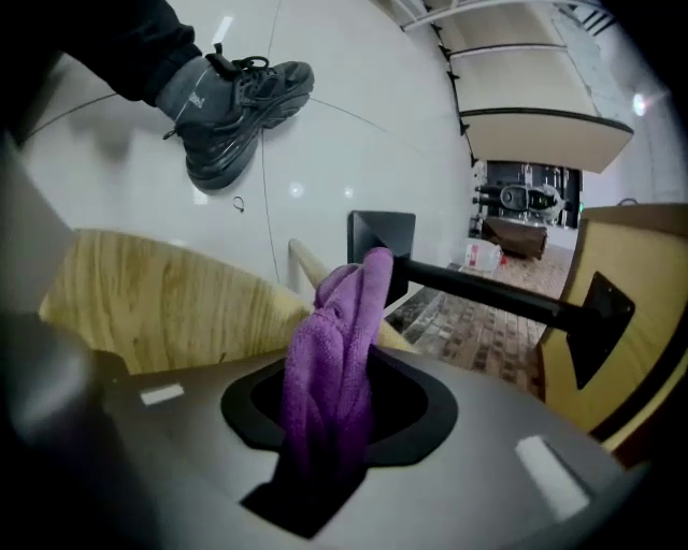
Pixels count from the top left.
How much distance separates the camera from the spot at 359,315 in centimeters? Number only.
10.2
What's the camera-distance offset of the spot at 309,133 beyond the spot at 199,196 in centimeters? Number only.
9.1
delta depth the spot at 466,269 vs the spot at 390,175 in centimeters? Number only.
74.8
